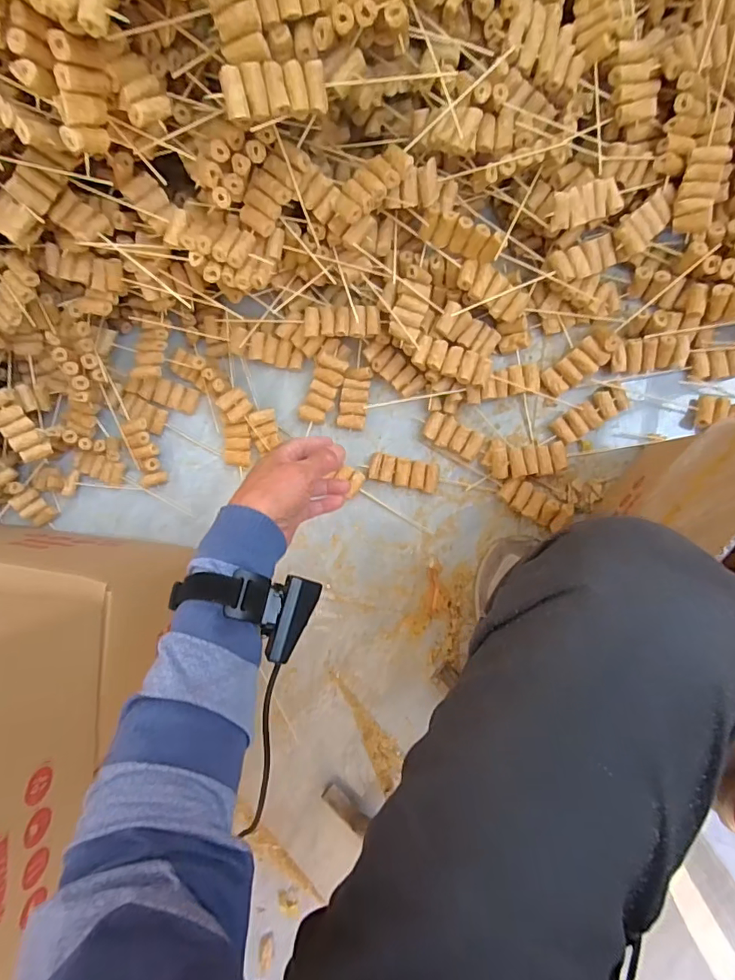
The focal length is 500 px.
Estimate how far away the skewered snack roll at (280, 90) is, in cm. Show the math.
Endpoints: (222, 94), (325, 84)
Actual size ≈ 9.1 cm
Size in the image = √((325 - 222)² + (94 - 84)²) = 103 px
Depth = focal length · actual size / size in the image = 500 · 9.1 / 103 = 44.2 cm
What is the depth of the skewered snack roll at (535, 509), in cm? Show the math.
Endpoints: (501, 484), (568, 523)
Actual size ≈ 9.9 cm
Size in the image = √((568 - 501)² + (523 - 484)²) = 78 px
Depth = focal length · actual size / size in the image = 500 · 9.9 / 78 = 63.5 cm
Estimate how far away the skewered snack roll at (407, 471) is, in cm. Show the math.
Endpoints: (367, 466), (438, 481)
Actual size ≈ 10.0 cm
Size in the image = √((438 - 367)² + (481 - 466)²) = 73 px
Depth = focal length · actual size / size in the image = 500 · 10.0 / 73 = 68.5 cm
